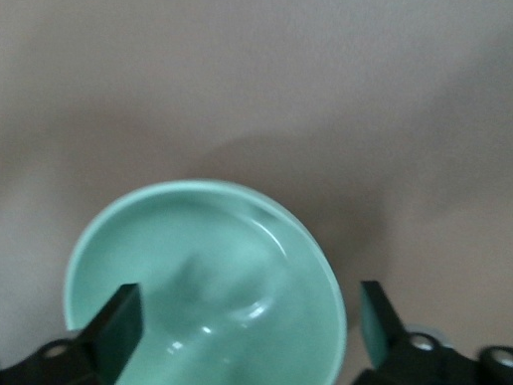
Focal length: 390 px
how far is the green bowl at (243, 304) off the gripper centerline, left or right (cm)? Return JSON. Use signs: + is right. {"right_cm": -0.8}
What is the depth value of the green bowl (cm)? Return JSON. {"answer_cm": 21.0}
